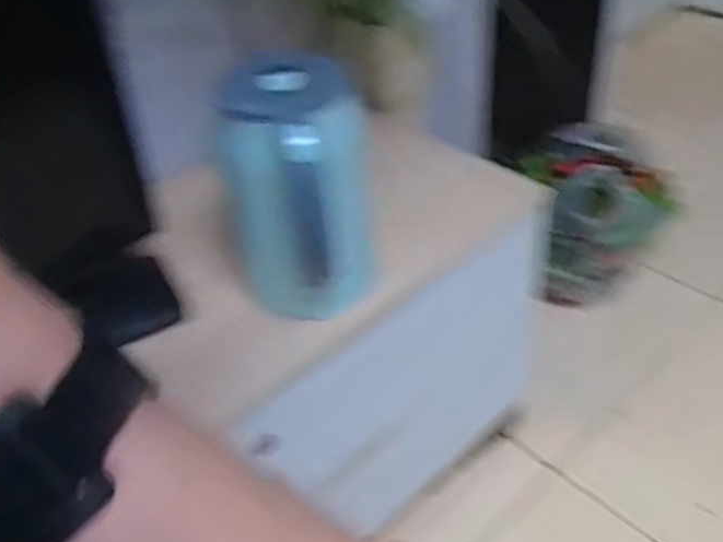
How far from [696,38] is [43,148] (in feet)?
6.54

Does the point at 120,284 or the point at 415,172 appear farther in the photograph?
the point at 120,284

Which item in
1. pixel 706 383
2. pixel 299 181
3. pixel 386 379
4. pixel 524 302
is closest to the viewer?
pixel 299 181

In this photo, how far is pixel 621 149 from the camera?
4.595ft

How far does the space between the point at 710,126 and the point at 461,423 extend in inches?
57.61

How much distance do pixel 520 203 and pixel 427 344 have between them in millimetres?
197

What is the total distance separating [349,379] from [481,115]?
68.6cm

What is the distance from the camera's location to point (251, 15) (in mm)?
991

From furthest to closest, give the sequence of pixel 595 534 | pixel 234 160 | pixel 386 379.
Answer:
1. pixel 595 534
2. pixel 386 379
3. pixel 234 160

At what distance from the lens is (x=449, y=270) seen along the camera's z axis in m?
0.86

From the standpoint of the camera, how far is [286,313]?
0.79 m

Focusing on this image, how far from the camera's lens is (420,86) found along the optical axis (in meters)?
1.16

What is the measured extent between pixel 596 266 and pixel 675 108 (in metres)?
0.90

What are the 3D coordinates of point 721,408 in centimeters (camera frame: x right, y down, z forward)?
(62.0, 23.6, 130.5)

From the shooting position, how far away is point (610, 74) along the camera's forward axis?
1747 millimetres

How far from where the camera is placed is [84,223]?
993mm

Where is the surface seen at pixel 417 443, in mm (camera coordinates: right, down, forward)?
(72, 221, 977)

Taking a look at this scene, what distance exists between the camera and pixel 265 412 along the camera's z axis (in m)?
0.78

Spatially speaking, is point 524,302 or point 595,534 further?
point 595,534

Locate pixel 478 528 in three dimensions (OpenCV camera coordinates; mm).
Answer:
(170, 375, 1107)

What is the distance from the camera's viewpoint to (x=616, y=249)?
1435mm

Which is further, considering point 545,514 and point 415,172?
point 545,514

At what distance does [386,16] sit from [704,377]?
858 mm
